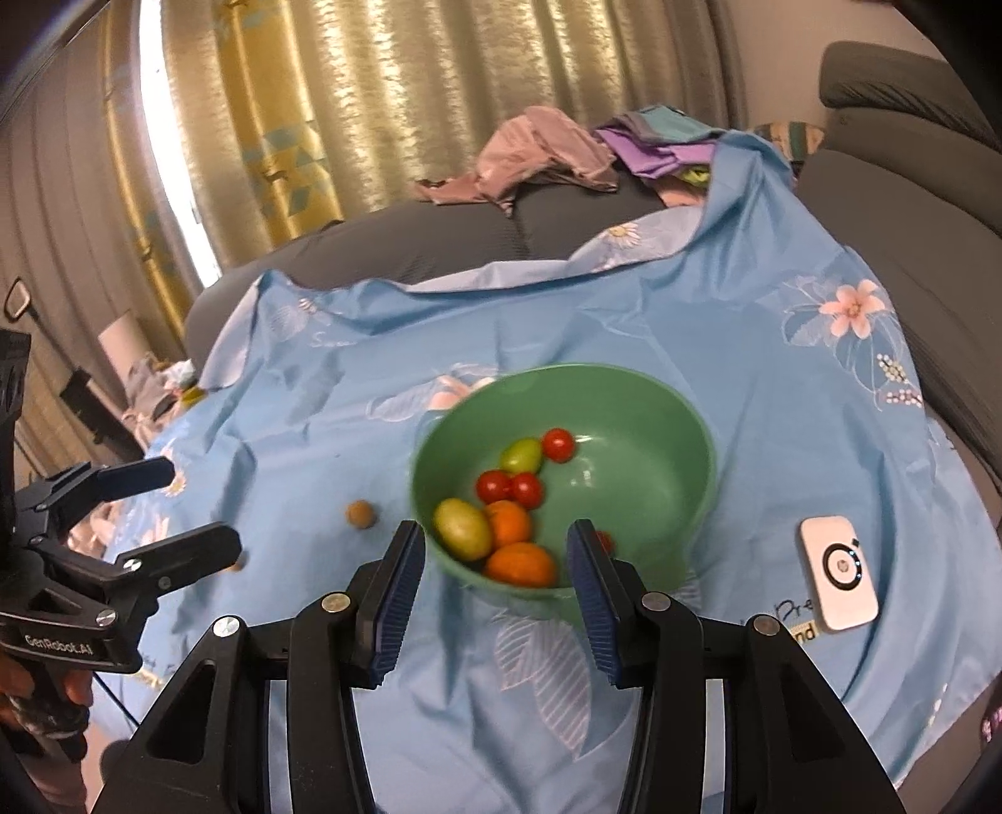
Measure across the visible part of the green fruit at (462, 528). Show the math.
Physical size ≈ 4.5 cm
Edges: (448, 498), (478, 559)
Apparent size = √((478 − 448)² + (559 − 498)²) = 68 px
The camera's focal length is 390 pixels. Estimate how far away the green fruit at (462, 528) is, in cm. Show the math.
Depth = focal length × physical size / apparent size = 390 × 4.5 / 68 = 25.8 cm
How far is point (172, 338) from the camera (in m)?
0.976
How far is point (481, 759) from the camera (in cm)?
16.3
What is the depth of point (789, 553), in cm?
22.0
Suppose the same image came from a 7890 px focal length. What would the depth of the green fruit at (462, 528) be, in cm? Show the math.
Depth = focal length × physical size / apparent size = 7890 × 4.5 / 68 = 522.1 cm
